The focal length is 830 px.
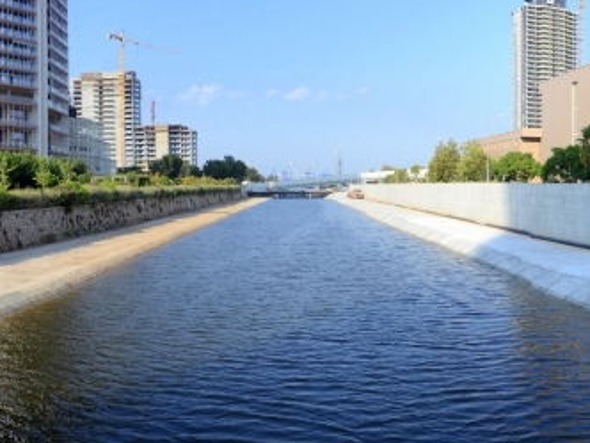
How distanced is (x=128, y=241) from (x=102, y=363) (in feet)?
96.4

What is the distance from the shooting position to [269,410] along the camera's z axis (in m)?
11.4

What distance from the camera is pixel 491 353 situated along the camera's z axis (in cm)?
1508

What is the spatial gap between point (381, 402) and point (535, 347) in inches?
202

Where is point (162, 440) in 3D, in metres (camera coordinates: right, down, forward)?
(-1.58, 2.62, 10.00)

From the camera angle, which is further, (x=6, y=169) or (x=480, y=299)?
(x=6, y=169)

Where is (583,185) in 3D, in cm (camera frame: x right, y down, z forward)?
(1167, -143, 3310)

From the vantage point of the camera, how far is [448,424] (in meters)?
10.6

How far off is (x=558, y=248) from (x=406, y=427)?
2477cm

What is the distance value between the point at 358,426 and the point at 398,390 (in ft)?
6.37

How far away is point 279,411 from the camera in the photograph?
11303 mm

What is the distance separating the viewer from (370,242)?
152 ft

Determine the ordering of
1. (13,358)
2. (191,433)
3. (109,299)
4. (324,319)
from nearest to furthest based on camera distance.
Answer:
(191,433)
(13,358)
(324,319)
(109,299)

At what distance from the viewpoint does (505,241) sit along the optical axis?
38766mm

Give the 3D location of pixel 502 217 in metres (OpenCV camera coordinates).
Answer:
(12.16, -0.20, 48.26)

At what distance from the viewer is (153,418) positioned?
431 inches

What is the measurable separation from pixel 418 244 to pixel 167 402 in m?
34.3

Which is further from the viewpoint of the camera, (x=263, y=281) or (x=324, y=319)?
(x=263, y=281)

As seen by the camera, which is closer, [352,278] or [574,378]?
[574,378]

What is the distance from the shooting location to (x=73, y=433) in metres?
10.3

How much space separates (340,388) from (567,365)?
4264 millimetres

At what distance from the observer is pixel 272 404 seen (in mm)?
11660

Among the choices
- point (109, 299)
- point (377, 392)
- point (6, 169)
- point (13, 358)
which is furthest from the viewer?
point (6, 169)
